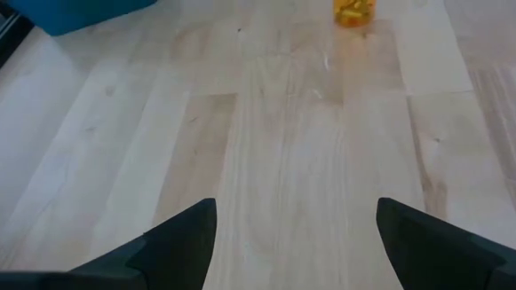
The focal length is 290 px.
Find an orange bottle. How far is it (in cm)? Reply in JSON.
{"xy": [355, 18], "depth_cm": 26.9}
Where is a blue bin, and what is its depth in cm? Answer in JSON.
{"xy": [59, 16], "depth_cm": 38.4}
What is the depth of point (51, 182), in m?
0.255
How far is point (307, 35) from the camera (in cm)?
28.1
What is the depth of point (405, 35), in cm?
25.2
